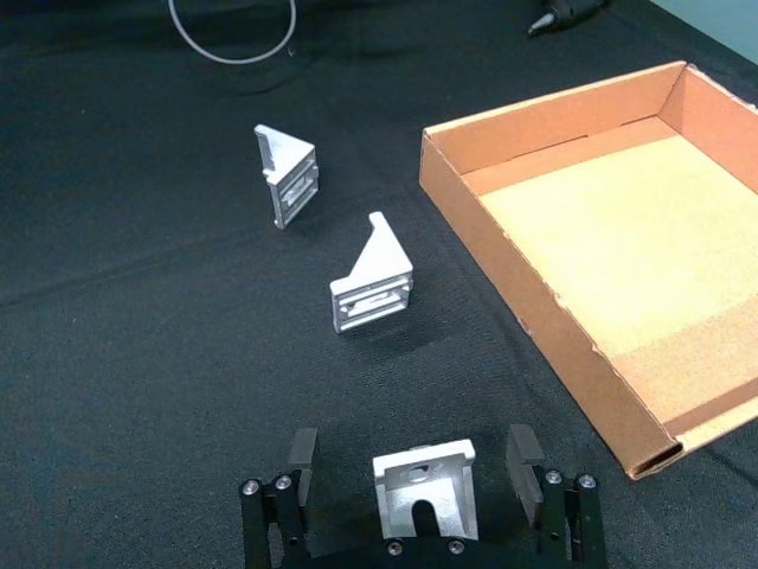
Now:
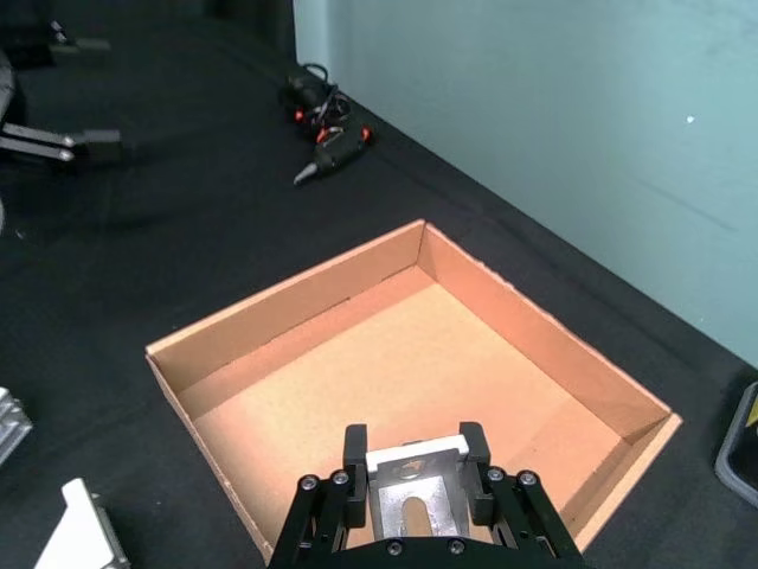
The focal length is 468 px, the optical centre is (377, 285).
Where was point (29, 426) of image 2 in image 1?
[316, 188]
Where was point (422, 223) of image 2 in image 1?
[683, 63]
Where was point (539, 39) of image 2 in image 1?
out of view
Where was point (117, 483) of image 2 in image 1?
hidden
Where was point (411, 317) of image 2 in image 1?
[653, 160]
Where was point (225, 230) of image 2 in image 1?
[463, 67]
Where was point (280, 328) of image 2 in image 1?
[524, 148]
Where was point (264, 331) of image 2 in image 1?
[513, 145]
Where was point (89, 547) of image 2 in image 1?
[398, 255]
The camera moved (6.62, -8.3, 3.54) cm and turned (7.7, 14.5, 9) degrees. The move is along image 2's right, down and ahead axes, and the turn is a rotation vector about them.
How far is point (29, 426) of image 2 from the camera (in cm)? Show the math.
Match in image 1: (316, 188)
Lens distortion: small
Without the rotation = (316, 188) rotated by (-7.7, -14.5, -9) degrees = (181, 269)
Disparity in y = 269 - 426 = -157 px
Pixels from centre = 269 - 285 = -16 px
Depth = (focal length · move down - pixels from centre · move ahead) / disparity = (468 · (-8.3) - (-16) · 3.54) / (-157) = (-3884.4 - (-56.64)) / (-157) = -3827.76 / (-157) = 24.4 cm
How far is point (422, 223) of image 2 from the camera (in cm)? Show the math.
Match in image 1: (683, 63)
Lens distortion: small
Without the rotation = (683, 63) rotated by (-7.7, -14.5, -9) degrees = (498, 126)
Disparity in y = 126 - 223 = -97 px
Pixels from centre = 126 - 285 = -159 px
Depth = (focal length · move down - pixels from centre · move ahead) / disparity = (468 · (-8.3) - (-159) · 3.54) / (-97) = (-3884.4 - (-562.86)) / (-97) = -3321.54 / (-97) = 34.2 cm
